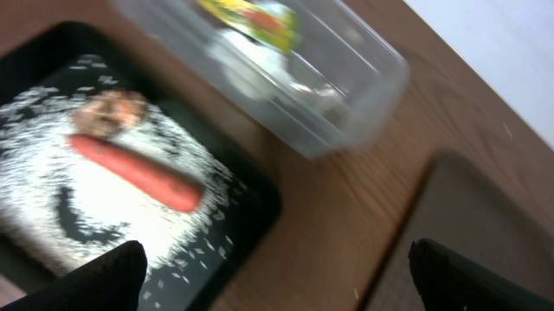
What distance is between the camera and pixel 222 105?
0.324 meters

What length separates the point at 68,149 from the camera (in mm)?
262

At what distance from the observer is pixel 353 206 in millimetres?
348

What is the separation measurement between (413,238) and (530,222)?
0.797ft

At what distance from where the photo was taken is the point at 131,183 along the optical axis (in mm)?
258

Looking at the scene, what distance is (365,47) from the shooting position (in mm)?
311

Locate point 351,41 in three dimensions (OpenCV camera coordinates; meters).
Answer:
(0.081, -0.130, 0.315)

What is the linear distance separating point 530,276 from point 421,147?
0.253 metres

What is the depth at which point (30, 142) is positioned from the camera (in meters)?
0.253

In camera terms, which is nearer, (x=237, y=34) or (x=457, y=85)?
(x=237, y=34)

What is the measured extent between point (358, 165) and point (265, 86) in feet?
0.580

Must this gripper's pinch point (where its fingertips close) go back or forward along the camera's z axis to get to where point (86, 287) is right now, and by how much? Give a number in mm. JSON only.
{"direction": "back", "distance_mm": 29}

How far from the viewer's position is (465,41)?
0.464 m

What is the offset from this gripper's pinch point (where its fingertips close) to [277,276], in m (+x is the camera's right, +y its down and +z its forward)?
(0.000, 0.094, 0.204)

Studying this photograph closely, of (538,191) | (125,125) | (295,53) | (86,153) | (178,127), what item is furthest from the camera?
(538,191)

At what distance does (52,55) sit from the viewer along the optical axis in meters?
0.263

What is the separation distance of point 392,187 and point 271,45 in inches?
9.36

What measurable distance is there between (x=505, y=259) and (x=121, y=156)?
0.520 metres

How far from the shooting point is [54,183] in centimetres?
25.2

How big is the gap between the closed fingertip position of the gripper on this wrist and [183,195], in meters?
0.184

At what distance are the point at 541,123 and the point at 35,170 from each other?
0.729 metres

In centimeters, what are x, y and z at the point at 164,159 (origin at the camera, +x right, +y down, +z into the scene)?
(-11.7, 0.3, 28.8)

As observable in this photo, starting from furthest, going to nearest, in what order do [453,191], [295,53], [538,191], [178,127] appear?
[538,191], [453,191], [295,53], [178,127]

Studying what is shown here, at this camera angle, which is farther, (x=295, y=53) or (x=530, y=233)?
(x=530, y=233)

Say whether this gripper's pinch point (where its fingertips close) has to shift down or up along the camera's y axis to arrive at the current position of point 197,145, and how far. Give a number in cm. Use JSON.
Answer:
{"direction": "up", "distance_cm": 4.5}

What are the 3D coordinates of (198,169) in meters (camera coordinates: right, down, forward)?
(-0.084, 0.014, 0.297)
